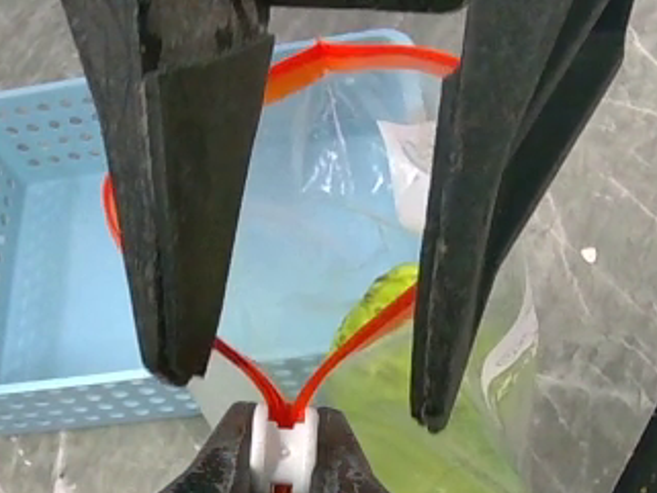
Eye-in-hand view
- Range to point (172, 455)? (Unit: centimeters) No need to be exact.
- 45 centimeters
- Out of point (453, 185) and point (647, 371), which one is the farther away?
- point (647, 371)
- Is the distance from the camera to point (621, 70) smaller than the distance from the camera to point (543, 109)? Reply YES or NO.
- NO
